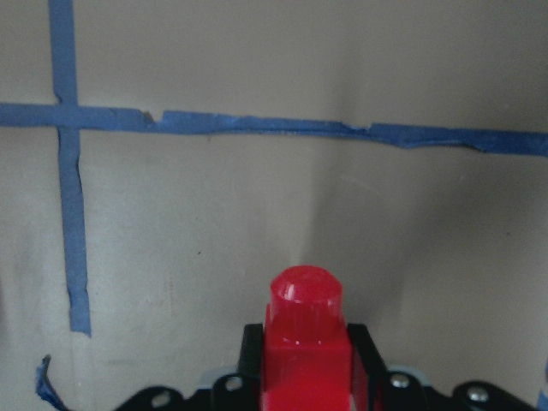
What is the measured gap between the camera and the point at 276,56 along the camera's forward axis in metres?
0.165

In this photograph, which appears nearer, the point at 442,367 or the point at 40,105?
the point at 40,105

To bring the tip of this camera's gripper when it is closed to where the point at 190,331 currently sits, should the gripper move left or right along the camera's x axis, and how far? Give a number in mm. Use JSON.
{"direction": "left", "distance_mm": 54}

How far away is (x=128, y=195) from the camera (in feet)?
0.588

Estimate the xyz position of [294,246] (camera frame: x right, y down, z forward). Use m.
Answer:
(0.009, 0.019, 0.184)

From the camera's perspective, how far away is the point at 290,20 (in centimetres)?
16.1

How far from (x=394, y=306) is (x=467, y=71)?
0.110 metres

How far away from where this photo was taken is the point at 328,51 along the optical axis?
0.538 feet

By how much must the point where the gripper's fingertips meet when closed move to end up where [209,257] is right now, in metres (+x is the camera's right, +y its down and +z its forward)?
(-0.043, -0.033, 0.026)

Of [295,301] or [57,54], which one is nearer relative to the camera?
[295,301]

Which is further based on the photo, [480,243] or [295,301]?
[480,243]

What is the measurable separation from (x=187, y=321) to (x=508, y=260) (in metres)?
0.154

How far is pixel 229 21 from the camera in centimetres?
16.1

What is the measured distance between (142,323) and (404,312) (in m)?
0.127

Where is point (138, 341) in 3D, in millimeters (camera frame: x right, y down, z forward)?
(-68, 67, 197)

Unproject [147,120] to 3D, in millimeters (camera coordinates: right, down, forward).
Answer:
(-55, -37, 171)

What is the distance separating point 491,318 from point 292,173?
0.394 feet

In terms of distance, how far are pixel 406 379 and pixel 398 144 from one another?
0.098 metres

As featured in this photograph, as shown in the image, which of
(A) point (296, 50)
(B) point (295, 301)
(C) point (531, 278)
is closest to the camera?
(B) point (295, 301)

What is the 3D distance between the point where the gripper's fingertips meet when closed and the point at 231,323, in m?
0.048

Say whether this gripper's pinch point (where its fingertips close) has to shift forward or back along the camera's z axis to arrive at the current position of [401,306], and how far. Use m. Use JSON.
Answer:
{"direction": "forward", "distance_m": 0.031}

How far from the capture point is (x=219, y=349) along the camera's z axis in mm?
198

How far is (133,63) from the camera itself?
166 mm

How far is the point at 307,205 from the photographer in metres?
0.180

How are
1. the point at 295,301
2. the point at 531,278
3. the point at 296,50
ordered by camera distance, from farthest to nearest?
the point at 531,278 → the point at 296,50 → the point at 295,301

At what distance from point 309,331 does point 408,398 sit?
39 millimetres

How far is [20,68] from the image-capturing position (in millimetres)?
166
